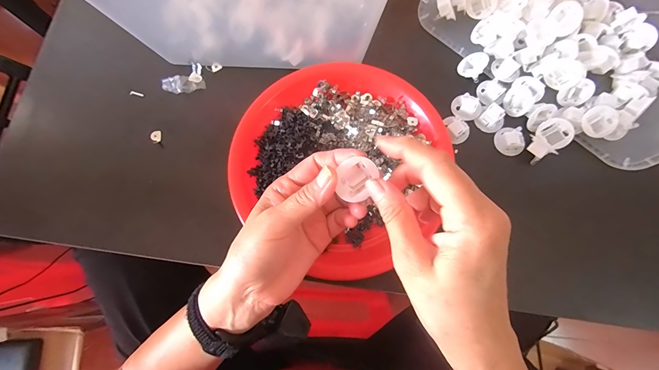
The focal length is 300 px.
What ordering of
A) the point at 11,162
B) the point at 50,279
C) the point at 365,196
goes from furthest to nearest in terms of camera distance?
the point at 50,279 → the point at 11,162 → the point at 365,196

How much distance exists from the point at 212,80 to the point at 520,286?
0.676 metres

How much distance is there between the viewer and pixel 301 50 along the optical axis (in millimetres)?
358

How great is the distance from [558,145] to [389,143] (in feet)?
0.811

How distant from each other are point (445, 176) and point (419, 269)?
56mm

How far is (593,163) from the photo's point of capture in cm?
56.9

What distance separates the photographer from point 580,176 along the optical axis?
1.909 ft

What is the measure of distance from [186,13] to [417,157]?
0.362m

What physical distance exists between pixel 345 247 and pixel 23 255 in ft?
3.576

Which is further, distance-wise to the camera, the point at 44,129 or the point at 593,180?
the point at 593,180

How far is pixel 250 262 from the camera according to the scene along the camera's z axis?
0.209m

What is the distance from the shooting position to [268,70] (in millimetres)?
363

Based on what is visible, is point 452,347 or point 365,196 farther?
point 365,196

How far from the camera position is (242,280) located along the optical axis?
21.2cm

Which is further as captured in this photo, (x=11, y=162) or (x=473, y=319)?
(x=11, y=162)

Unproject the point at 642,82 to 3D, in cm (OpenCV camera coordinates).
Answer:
(34.8, -11.5, 33.2)

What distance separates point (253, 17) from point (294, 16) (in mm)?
50

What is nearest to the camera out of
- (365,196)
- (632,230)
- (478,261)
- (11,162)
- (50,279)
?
(478,261)

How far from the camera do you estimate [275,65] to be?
362 mm

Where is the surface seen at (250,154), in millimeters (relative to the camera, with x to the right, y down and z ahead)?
(-87, -34, 329)

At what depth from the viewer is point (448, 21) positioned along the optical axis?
36.7 cm

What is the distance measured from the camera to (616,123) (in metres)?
0.312

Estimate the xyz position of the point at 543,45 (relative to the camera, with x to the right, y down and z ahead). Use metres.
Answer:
(0.242, -0.157, 0.336)
